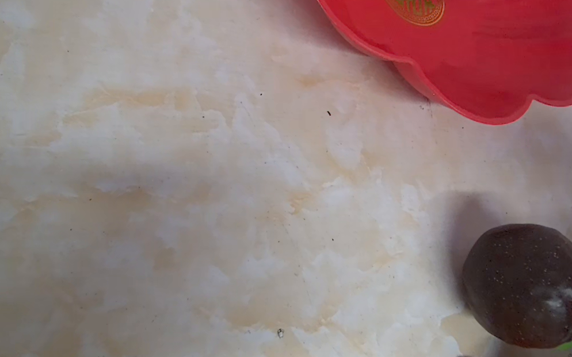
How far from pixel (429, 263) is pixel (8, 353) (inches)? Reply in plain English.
The estimated distance from pixel (429, 263) to pixel (8, 353) is 8.2 inches.

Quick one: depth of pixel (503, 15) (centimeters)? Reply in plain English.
The distance from the camera to pixel (503, 15) is 30.1 centimeters.

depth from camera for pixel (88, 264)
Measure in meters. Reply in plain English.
The distance from the camera to pixel (88, 264) is 0.173 meters.

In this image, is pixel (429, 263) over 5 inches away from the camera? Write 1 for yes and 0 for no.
1

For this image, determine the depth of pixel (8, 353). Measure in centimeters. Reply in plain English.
The z-distance from the camera to pixel (8, 353) is 15.6 centimeters.

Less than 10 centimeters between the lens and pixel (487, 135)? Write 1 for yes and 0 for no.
0

